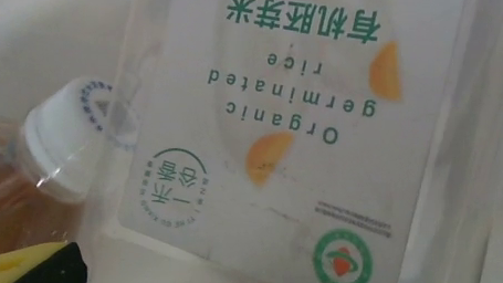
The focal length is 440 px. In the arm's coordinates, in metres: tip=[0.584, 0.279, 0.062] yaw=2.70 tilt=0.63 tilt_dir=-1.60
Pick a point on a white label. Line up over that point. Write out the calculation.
White label: pixel (289, 122)
Spot straight below the gripper: (296, 266)
Gap right in the image ≈ 0.001 m
Gap up in the image ≈ 0.030 m
Image right, in the arm's axes = (cos(yaw), sin(yaw)) = (cos(2.70), sin(2.70)) = (-0.904, 0.427)
Image up, in the arm's axes = (-sin(yaw), cos(yaw)) = (-0.427, -0.904)
Move = gap right × image right + gap up × image up = 0.001 × (-0.904, 0.427) + 0.030 × (-0.427, -0.904) = (-0.014, -0.027) m
Target = tip + move = (0.584, 0.279) + (-0.014, -0.027) = (0.570, 0.252) m
Length of the move = √((-0.014)² + (-0.027)²) = 0.030 m
Already lined up (within 0.02 m)? 0.030 ≥ 0.02, so no
